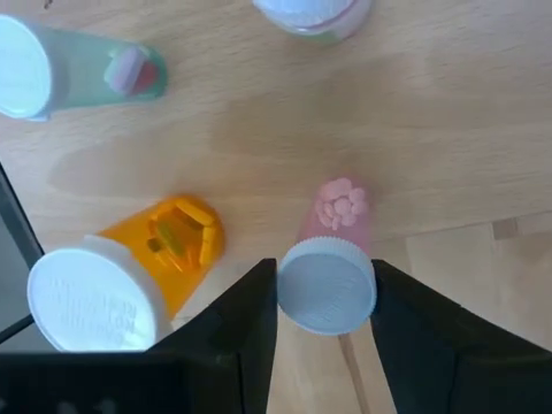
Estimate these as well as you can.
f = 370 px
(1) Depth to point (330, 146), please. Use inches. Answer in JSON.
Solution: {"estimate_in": 6}
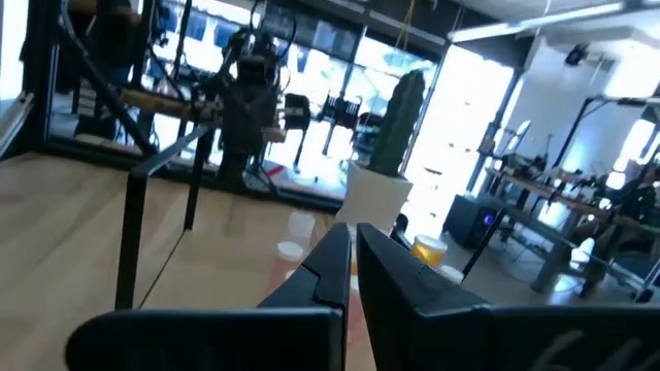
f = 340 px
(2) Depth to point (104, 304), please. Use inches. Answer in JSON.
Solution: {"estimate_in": 13}
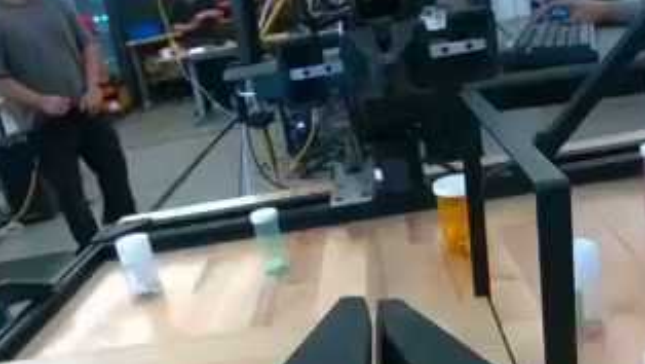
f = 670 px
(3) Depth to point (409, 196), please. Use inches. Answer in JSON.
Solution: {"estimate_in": 23}
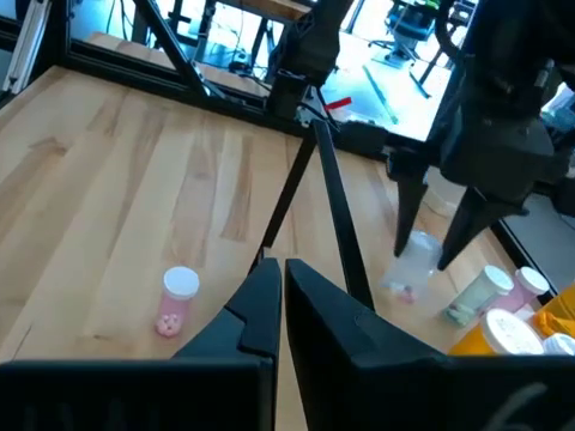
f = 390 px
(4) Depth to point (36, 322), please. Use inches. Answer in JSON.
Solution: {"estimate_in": 11}
